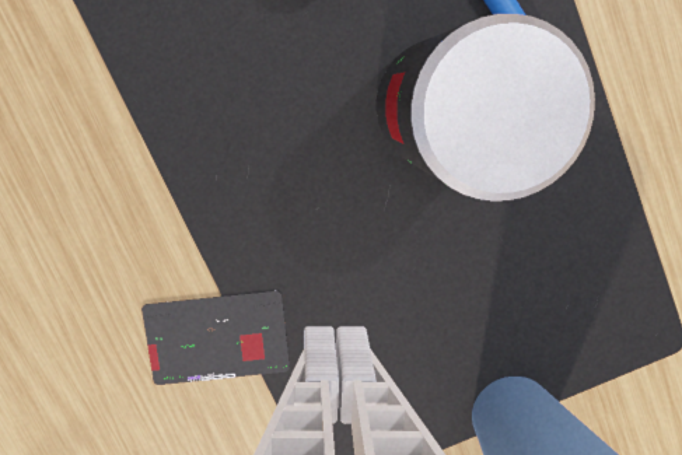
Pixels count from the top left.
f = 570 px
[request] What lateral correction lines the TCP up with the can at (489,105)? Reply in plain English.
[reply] 7 cm to the right, roughly.
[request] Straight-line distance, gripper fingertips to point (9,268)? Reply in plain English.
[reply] 27 cm in a straight line.
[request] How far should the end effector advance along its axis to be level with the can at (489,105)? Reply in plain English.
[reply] Approx. 10 cm.
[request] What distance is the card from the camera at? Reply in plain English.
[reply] Roughly 35 cm from the viewpoint.
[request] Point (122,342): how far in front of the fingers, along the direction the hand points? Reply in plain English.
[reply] It's 18 cm.
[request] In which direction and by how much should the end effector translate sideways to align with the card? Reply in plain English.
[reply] Roughly 6 cm to the left for the card.
